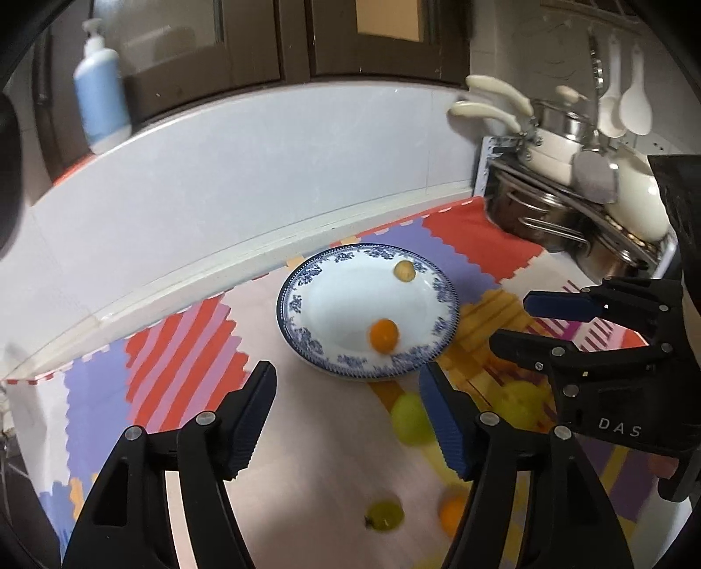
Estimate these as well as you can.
1. What depth would a depth sensor at the camera report for the small yellow-brown fruit @ column 404, row 270 in centimeters? Number only.
35
2. What depth would a depth sensor at the camera report for the orange fruit @ column 384, row 335 in centimeters? Number only.
27
3. What depth would a depth sensor at the camera report for the tiled wall ledge @ column 219, row 175 in centimeters? Number only.
27
4. What depth would a depth sensor at the camera report for the surface at column 524, row 139 in centimeters? Number only.
35
5. What depth would a depth sensor at the camera report for the surface at column 136, row 237 in centimeters? Number only.
25
6. What depth would a depth sensor at the camera report for the surface at column 560, row 232 in centimeters? Number only.
34
